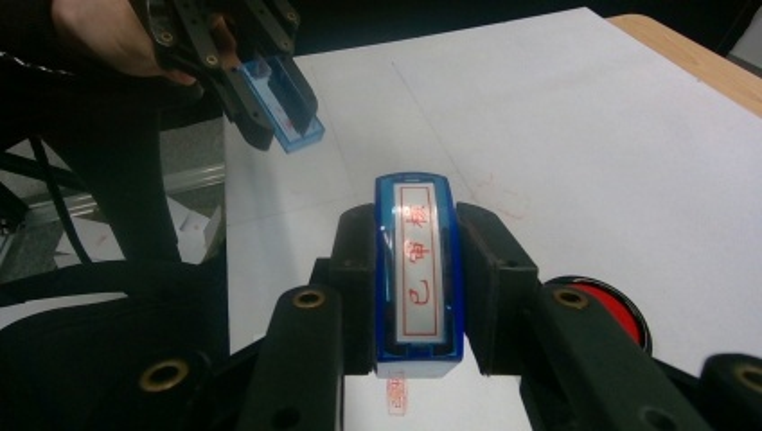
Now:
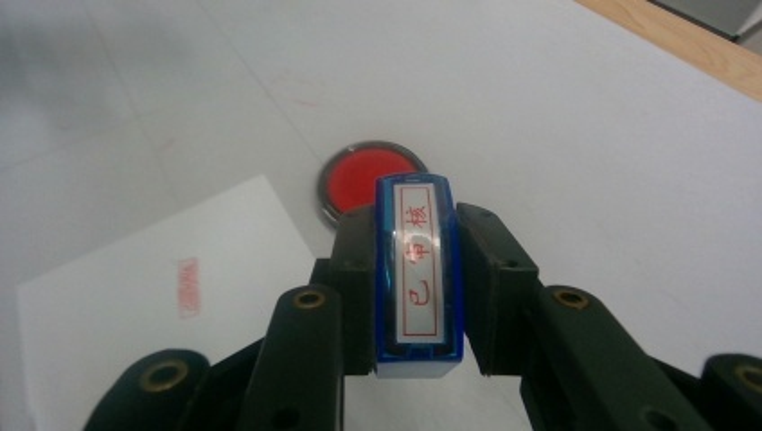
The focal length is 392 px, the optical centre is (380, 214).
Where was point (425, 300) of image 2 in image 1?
moved
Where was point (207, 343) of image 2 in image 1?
out of view
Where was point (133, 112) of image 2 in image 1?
[354, 189]
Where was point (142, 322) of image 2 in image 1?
[356, 405]
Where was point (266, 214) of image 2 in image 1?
hidden
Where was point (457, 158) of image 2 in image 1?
[674, 313]
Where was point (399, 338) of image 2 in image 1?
moved
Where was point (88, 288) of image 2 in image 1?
hidden
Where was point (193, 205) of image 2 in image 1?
hidden
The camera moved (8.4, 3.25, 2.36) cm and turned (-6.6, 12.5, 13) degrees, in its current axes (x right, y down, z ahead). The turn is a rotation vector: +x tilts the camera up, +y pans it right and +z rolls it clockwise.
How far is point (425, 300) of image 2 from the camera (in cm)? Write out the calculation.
In image 1: it moved, so can't triangulate
Depth ≈ 8.5 cm
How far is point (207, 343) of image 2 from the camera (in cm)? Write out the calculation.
In image 1: out of view, so can't triangulate
Depth ≈ 19.7 cm
